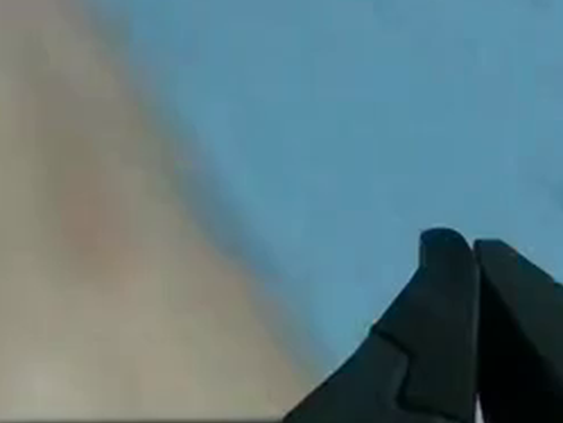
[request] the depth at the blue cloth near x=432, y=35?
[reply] 23.0 cm
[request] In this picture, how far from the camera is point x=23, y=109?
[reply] 33.9 cm
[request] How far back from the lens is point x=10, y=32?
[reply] 35.1 cm
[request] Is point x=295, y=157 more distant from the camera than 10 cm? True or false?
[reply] true
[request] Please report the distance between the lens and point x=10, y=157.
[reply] 34.0 cm
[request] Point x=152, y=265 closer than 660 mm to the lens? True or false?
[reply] true
